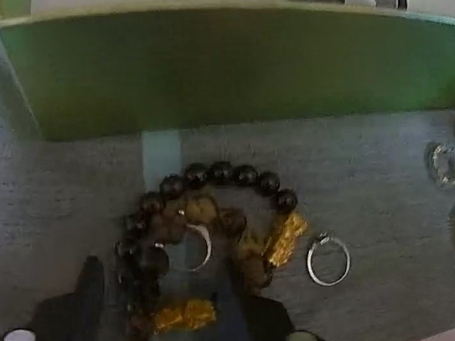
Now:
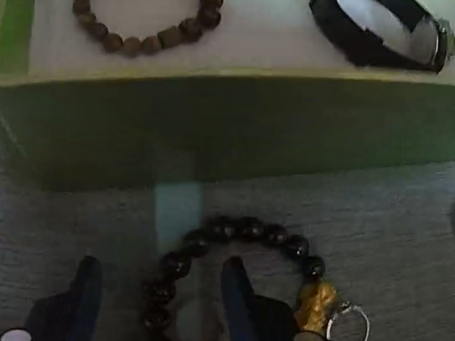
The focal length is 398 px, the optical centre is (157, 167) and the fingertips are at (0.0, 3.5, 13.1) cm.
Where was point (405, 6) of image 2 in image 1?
out of view
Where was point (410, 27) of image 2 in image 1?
out of view
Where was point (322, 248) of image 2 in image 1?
[294, 184]
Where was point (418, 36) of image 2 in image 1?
out of view
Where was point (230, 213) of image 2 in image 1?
[207, 156]
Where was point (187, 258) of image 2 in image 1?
[163, 200]
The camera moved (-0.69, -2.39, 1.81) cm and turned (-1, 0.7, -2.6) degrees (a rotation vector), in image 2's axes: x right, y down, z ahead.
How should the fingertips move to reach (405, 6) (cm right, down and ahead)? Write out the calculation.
In image 1: out of view, so can't triangulate
Depth ≈ 16.7 cm
Right of the camera ≈ 13.1 cm
Down from the camera ≈ -8.5 cm
Offset = (right, down, depth) - fingertips = (13.1, -8.5, 16.7) - (0.0, 3.5, 13.1) = (13.1, -12.0, 3.6) cm
Would the fingertips close on that exact spot? no
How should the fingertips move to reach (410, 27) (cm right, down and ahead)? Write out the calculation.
In image 1: out of view, so can't triangulate
Depth ≈ 17.2 cm
Right of the camera ≈ 13.5 cm
Down from the camera ≈ -7.5 cm
Offset = (right, down, depth) - fingertips = (13.5, -7.5, 17.2) - (0.0, 3.5, 13.1) = (13.5, -11.0, 4.1) cm
Would the fingertips close on that exact spot? no
